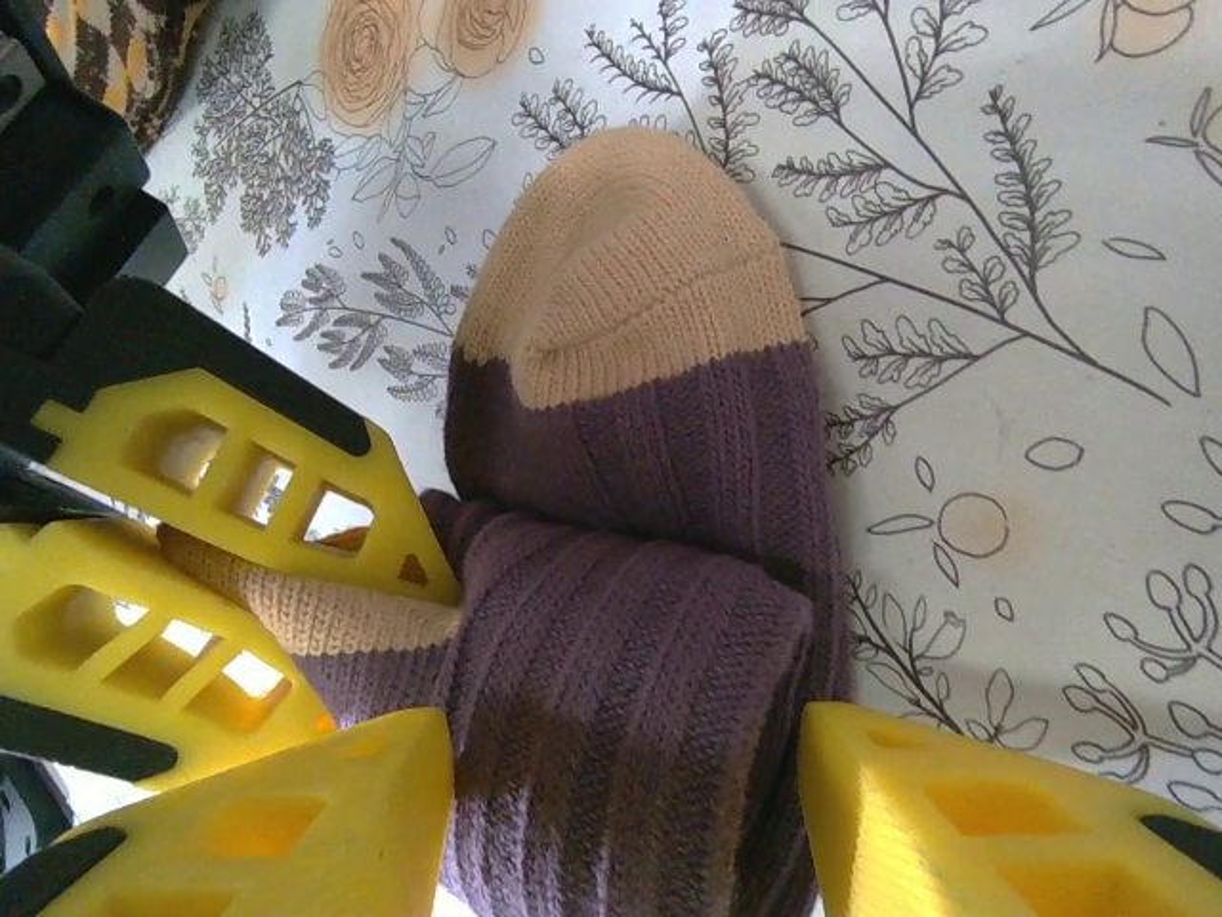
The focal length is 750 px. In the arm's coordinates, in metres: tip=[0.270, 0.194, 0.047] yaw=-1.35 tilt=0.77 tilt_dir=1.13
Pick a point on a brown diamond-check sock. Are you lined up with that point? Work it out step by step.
Brown diamond-check sock: pixel (115, 41)
Spot straight below the gripper: (626, 742)
Offset right in the picture ≈ -0.217 m
Offset up in the picture ≈ 0.176 m
Picture right, in the arm's axes = (cos(yaw), sin(yaw)) = (cos(-1.35), sin(-1.35)) = (0.219, -0.976)
Picture up, in the arm's axes = (-sin(yaw), cos(yaw)) = (0.976, 0.219)
Move = offset right × picture right + offset up × picture up = -0.217 × (0.219, -0.976) + 0.176 × (0.976, 0.219) = (0.124, 0.250) m
Goal = tip + move = (0.270, 0.194) + (0.124, 0.250) = (0.394, 0.444) m
Length of the move = √(0.124² + 0.250²) = 0.279 m
Lined up (within 0.02 m)? 0.279 ≥ 0.02, so no
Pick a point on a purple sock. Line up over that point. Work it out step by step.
Purple sock: pixel (650, 633)
Spot straight below the gripper: (626, 742)
Offset right in the picture ≈ 0.005 m
Offset up in the picture ≈ 0.014 m
Picture right, in the arm's axes = (cos(yaw), sin(yaw)) = (cos(-1.35), sin(-1.35)) = (0.219, -0.976)
Picture up, in the arm's axes = (-sin(yaw), cos(yaw)) = (0.976, 0.219)
Move = offset right × picture right + offset up × picture up = 0.005 × (0.219, -0.976) + 0.014 × (0.976, 0.219) = (0.015, -0.002) m
Goal = tip + move = (0.270, 0.194) + (0.015, -0.002) = (0.285, 0.192) m
Length of the move = √(0.015² + (-0.002)²) = 0.015 m
Lined up already (within 0.02 m)? 0.015 < 0.02, so yes
